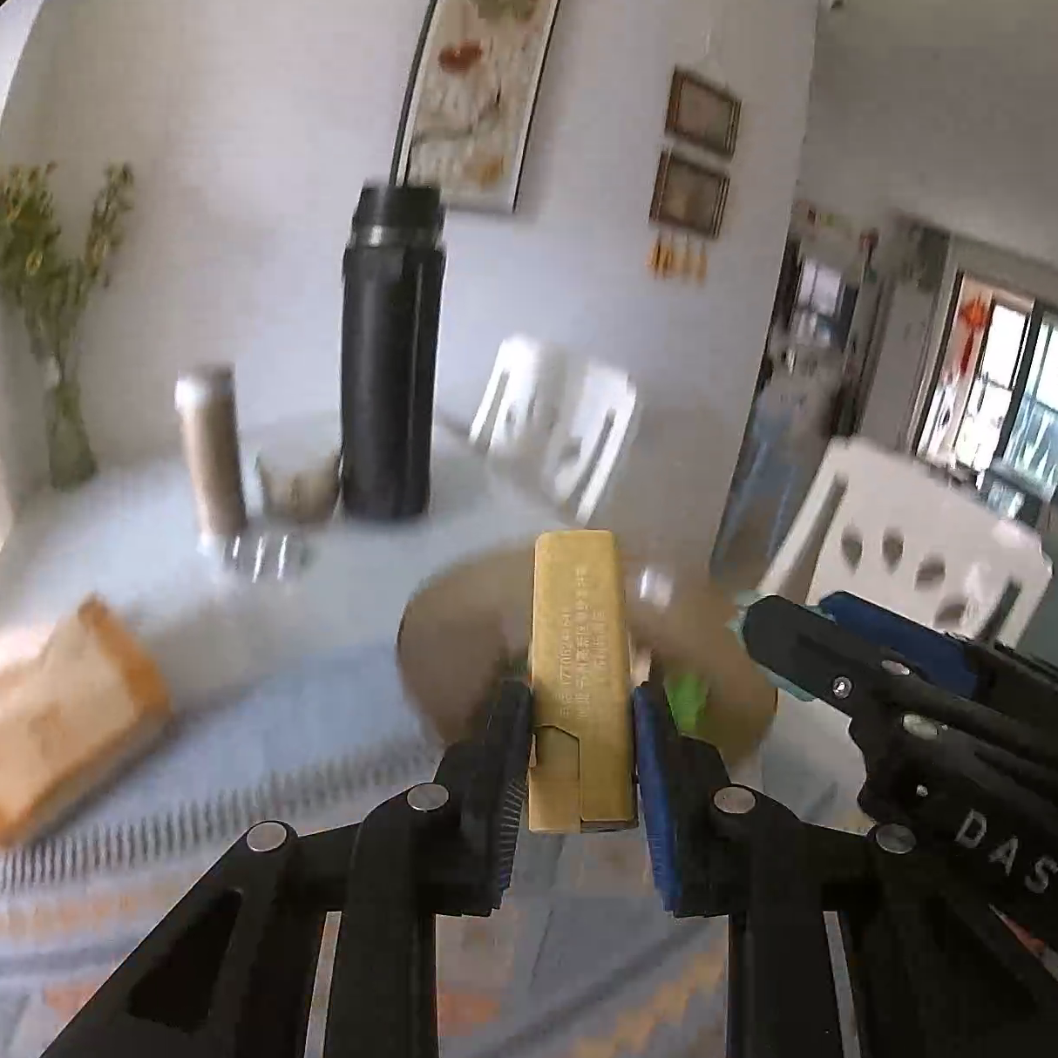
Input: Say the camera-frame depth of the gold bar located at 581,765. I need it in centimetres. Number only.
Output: 10.9
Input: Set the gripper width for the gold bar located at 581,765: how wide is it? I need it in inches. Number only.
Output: 0.9
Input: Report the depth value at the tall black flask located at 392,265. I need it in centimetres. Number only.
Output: 45.0
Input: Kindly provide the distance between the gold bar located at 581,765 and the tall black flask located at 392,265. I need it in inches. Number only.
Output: 20.1
